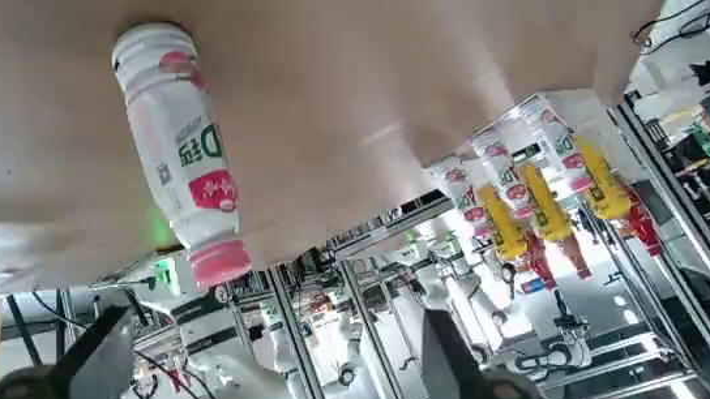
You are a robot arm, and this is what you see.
Question: Assuming the fingertips can cover 0.2 metres in a straight line, is the white bottle @ (155, 68) too far for them to reach? Answer in JSON.
Answer: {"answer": true}

Question: Which sideways move, left or right, gets the gripper away from the pink cap @ (219, 262)? Answer in JSON.
Answer: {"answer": "right"}

Question: From what you can see on screen, is the pink cap @ (219, 262) up or down from the white bottle @ (155, 68)? Answer in JSON.
Answer: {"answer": "down"}

